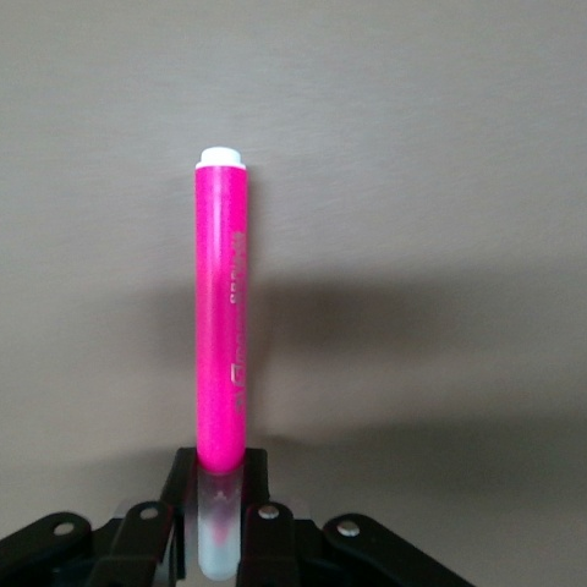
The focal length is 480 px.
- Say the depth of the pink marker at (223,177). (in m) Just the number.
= 0.127
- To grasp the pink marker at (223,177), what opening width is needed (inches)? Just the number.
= 0.5
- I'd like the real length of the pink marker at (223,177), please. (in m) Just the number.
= 0.093
